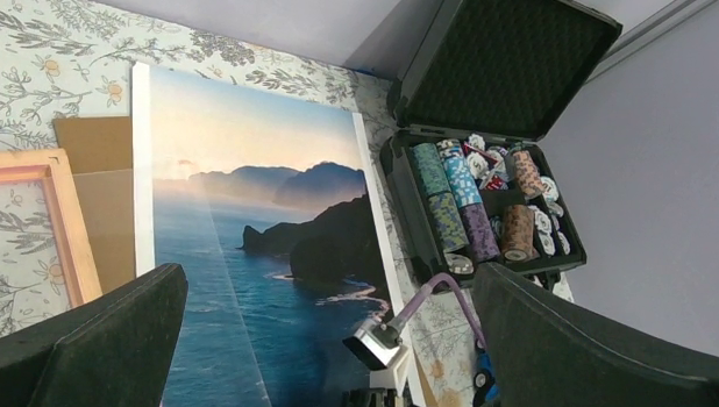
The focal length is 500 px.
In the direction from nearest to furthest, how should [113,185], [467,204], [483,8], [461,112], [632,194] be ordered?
1. [113,185]
2. [483,8]
3. [467,204]
4. [461,112]
5. [632,194]

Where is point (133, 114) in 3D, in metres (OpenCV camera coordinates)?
(-0.224, -0.088, 0.485)

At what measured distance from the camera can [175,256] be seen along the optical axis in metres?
0.45

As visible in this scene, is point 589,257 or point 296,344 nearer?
point 296,344

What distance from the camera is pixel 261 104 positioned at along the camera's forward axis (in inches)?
23.20

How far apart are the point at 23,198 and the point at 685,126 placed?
85.4 cm

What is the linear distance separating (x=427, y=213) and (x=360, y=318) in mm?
153

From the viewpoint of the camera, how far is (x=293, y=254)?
1.730 feet

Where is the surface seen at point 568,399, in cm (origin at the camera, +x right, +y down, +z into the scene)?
(3.8, 3.6, 9.2)

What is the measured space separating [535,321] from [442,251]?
1.642 ft

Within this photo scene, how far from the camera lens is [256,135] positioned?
0.56 m

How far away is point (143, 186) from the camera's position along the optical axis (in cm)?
45.8

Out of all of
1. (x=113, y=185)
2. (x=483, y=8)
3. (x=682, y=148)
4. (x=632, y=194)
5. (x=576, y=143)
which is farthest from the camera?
(x=576, y=143)

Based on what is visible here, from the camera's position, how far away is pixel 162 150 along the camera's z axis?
0.48 m

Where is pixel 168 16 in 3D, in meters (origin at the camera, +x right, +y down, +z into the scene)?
(-0.218, -0.212, 0.558)

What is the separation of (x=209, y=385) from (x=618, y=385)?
1.324 ft

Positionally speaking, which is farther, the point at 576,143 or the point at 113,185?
the point at 576,143

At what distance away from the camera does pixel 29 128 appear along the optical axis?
422 mm

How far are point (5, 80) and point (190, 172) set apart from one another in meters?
0.18

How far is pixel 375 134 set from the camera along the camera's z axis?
2.258 feet

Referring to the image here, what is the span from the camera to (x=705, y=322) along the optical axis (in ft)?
2.41

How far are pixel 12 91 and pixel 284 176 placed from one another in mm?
270

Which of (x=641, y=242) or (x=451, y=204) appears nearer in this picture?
(x=451, y=204)
